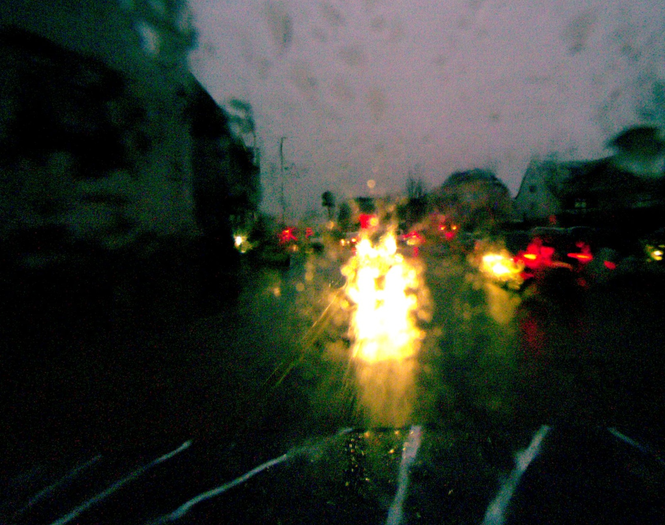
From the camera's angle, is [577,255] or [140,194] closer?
[140,194]

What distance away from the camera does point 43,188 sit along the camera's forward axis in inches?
197

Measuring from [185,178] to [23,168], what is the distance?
2228mm

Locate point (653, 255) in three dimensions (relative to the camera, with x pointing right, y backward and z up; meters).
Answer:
(13.15, -13.27, 0.16)

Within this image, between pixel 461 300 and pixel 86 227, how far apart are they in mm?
7133

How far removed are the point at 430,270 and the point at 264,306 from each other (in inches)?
339

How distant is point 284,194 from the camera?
92.9ft

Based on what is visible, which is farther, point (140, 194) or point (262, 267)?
point (262, 267)

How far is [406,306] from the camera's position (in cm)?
867

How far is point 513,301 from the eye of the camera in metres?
8.33

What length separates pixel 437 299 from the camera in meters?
9.24

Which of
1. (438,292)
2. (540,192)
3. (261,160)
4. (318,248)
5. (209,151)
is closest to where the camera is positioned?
(438,292)

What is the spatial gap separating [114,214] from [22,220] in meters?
1.04

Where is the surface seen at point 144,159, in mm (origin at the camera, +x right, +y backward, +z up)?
(-2592, -6174, 1499)

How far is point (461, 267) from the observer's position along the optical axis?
55.6 feet

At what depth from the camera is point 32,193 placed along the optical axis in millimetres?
4887

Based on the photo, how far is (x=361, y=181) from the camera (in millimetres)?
51341

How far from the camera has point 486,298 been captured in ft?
29.2

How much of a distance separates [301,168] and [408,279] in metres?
17.2

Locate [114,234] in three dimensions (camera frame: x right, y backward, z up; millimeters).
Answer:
(-2740, -5801, 384)

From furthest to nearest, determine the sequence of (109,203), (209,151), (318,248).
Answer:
1. (318,248)
2. (209,151)
3. (109,203)

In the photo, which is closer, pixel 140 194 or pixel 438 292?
pixel 140 194

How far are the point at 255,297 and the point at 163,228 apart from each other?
13.9 feet
